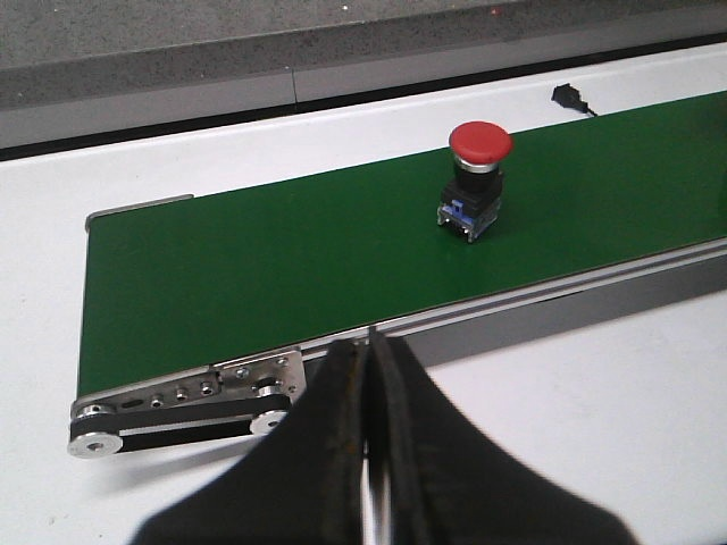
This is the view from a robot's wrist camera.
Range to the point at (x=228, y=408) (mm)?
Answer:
334
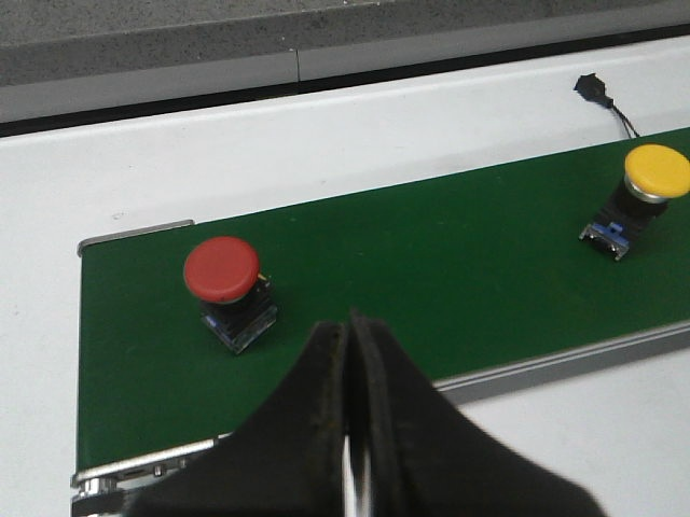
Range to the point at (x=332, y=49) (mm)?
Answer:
515
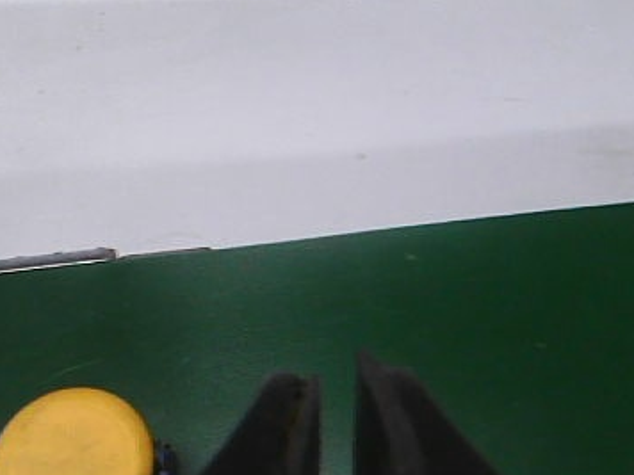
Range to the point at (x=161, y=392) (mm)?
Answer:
297
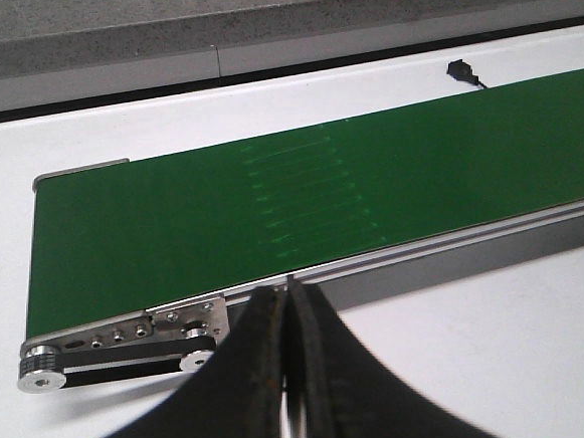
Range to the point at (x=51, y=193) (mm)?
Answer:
403
